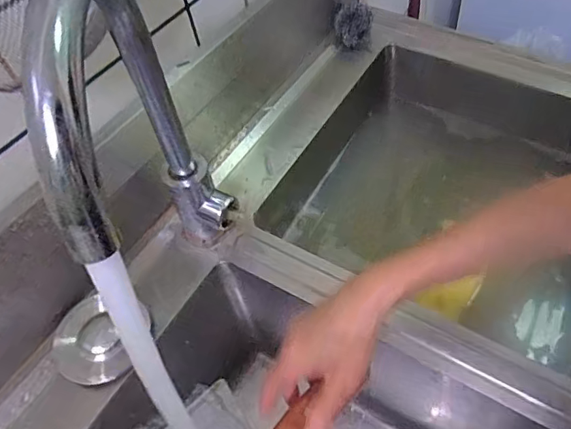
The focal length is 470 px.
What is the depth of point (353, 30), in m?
0.768
